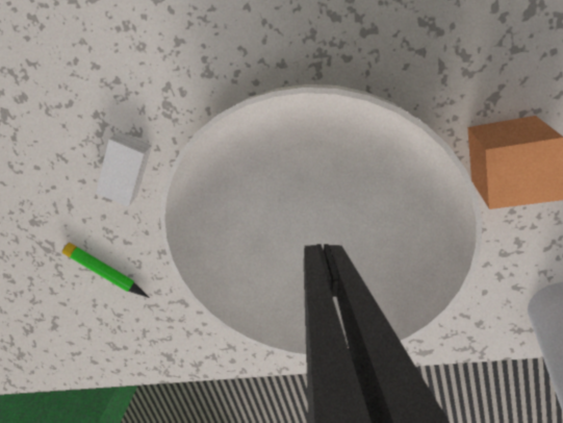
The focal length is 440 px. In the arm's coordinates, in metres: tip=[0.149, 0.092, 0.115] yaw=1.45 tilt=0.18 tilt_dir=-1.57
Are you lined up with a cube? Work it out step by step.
Cube: pixel (516, 163)
Spot straight below the gripper: (328, 128)
Offset right in the picture ≈ 0.111 m
Offset up in the picture ≈ -0.004 m
Picture right, in the arm's axes = (cos(yaw), sin(yaw)) = (cos(1.45), sin(1.45)) = (0.121, 0.993)
Picture up, in the arm's axes = (-sin(yaw), cos(yaw)) = (-0.993, 0.121)
Move = offset right × picture right + offset up × picture up = 0.111 × (0.121, 0.993) + (-0.004) × (-0.993, 0.121) = (0.017, 0.110) m
New position = tip + move = (0.149, 0.092) + (0.017, 0.110) = (0.166, 0.202) m
Distance to move = √(0.017² + 0.110²) = 0.111 m
Lined up (within 0.02 m)? 0.111 ≥ 0.02, so no
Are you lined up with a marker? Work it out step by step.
Marker: pixel (102, 269)
Spot straight below the gripper: (328, 128)
Offset right in the picture ≈ -0.191 m
Offset up in the picture ≈ -0.145 m
Picture right, in the arm's axes = (cos(yaw), sin(yaw)) = (cos(1.45), sin(1.45)) = (0.121, 0.993)
Picture up, in the arm's axes = (-sin(yaw), cos(yaw)) = (-0.993, 0.121)
Move = offset right × picture right + offset up × picture up = -0.191 × (0.121, 0.993) + (-0.145) × (-0.993, 0.121) = (0.121, -0.207) m
New position = tip + move = (0.149, 0.092) + (0.121, -0.207) = (0.270, -0.115) m
Distance to move = √(0.121² + (-0.207)²) = 0.240 m
Lined up (within 0.02 m)? 0.240 ≥ 0.02, so no
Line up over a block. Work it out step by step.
Block: pixel (123, 168)
Spot straight below the gripper: (328, 128)
Offset right in the picture ≈ -0.153 m
Offset up in the picture ≈ -0.038 m
Picture right, in the arm's axes = (cos(yaw), sin(yaw)) = (cos(1.45), sin(1.45)) = (0.121, 0.993)
Picture up, in the arm's axes = (-sin(yaw), cos(yaw)) = (-0.993, 0.121)
Move = offset right × picture right + offset up × picture up = -0.153 × (0.121, 0.993) + (-0.038) × (-0.993, 0.121) = (0.019, -0.157) m
New position = tip + move = (0.149, 0.092) + (0.019, -0.157) = (0.168, -0.065) m
Distance to move = √(0.019² + (-0.157)²) = 0.158 m
Lined up already (within 0.02 m)? 0.158 ≥ 0.02, so no
